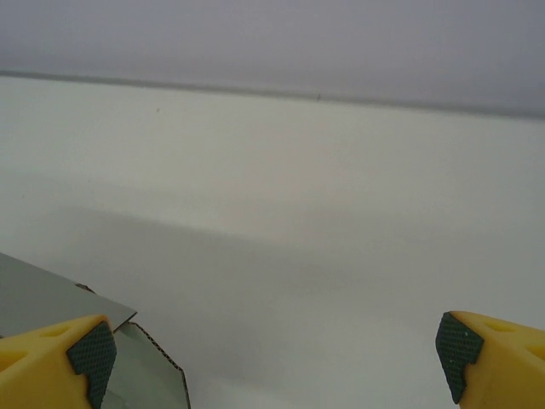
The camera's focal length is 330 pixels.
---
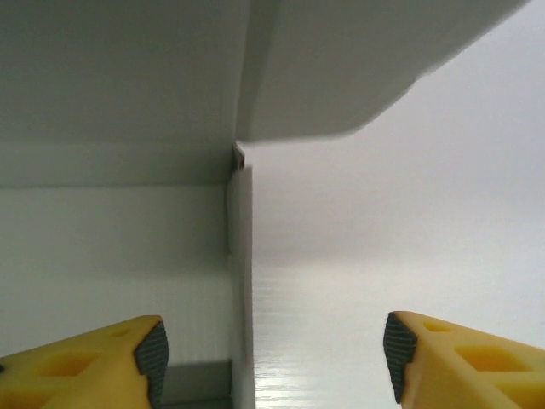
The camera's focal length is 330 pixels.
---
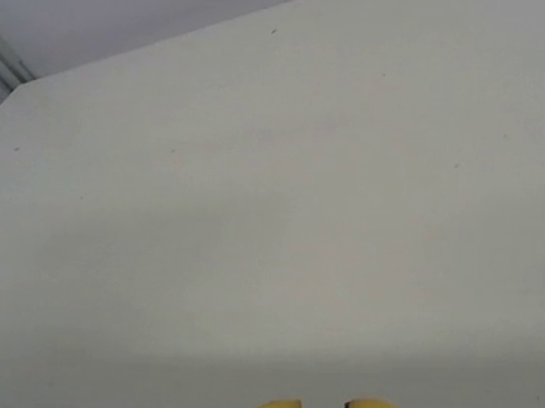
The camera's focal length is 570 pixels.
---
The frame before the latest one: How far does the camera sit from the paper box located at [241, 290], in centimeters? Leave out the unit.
15.7
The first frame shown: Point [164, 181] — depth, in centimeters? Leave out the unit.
41.5
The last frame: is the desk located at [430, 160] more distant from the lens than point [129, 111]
no
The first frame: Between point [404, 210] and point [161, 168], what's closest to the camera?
point [404, 210]
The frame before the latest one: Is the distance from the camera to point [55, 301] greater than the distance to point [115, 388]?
yes
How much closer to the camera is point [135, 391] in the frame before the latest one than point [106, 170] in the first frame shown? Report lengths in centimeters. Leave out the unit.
35.6
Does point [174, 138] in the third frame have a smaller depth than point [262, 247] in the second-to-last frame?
no
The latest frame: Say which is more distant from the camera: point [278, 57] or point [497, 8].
point [278, 57]
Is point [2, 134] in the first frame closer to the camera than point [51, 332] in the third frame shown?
no
